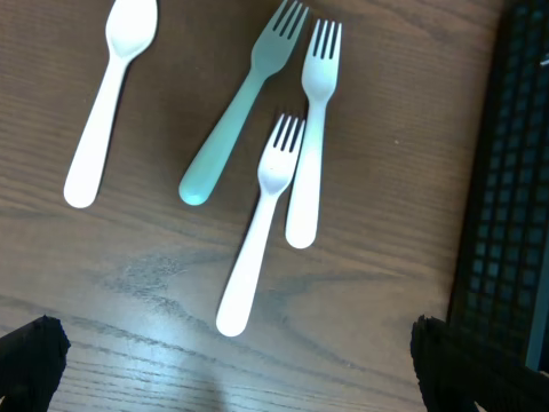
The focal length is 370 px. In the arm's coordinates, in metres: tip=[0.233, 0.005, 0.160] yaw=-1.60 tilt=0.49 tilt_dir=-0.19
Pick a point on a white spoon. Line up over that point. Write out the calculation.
White spoon: at (132, 24)
Spot straight below the gripper: (212, 259)
Offset right in the picture: about -0.058 m
Offset up in the picture: about 0.163 m
Picture right, in the arm's axes = (cos(yaw), sin(yaw)) = (cos(-1.60), sin(-1.60)) = (-0.029, -1.000)
Picture up, in the arm's axes = (-sin(yaw), cos(yaw)) = (1.000, -0.029)
Move = offset right * picture right + offset up * picture up = -0.058 * (-0.029, -1.000) + 0.163 * (1.000, -0.029) = (0.165, 0.053) m
New position = tip + move = (0.233, 0.005) + (0.165, 0.053) = (0.398, 0.058) m
Length of the move = sqrt(0.165^2 + 0.053^2) = 0.173 m
Already lined up (within 0.02 m)? 0.173 >= 0.02, so no
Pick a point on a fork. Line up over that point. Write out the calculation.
Fork: at (276, 167)
Spot straight below the gripper: (212, 259)
Offset right in the picture: about 0.045 m
Offset up in the picture: about 0.066 m
Picture right, in the arm's axes = (cos(yaw), sin(yaw)) = (cos(-1.60), sin(-1.60)) = (-0.029, -1.000)
Picture up, in the arm's axes = (-sin(yaw), cos(yaw)) = (1.000, -0.029)
Move = offset right * picture right + offset up * picture up = 0.045 * (-0.029, -1.000) + 0.066 * (1.000, -0.029) = (0.065, -0.047) m
New position = tip + move = (0.233, 0.005) + (0.065, -0.047) = (0.298, -0.042) m
Length of the move = sqrt(0.065^2 + (-0.047)^2) = 0.080 m
Already lined up (within 0.02 m)? 0.080 >= 0.02, so no
